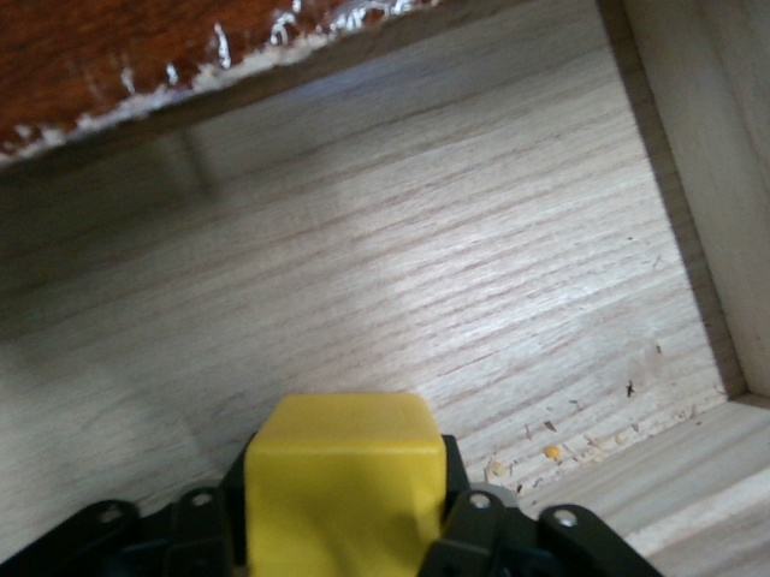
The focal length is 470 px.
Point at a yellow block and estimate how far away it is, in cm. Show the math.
Location: (345, 469)
Edges: (246, 485), (444, 485)
Size in pixels = 444 - 246 = 198 px
Physical size: about 4.8 cm
Distance = focal length * physical size / size in pixels = 470 * 4.8 / 198 = 11.4 cm
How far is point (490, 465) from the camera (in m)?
0.169
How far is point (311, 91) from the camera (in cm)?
15.6
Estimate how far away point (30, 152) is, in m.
0.069
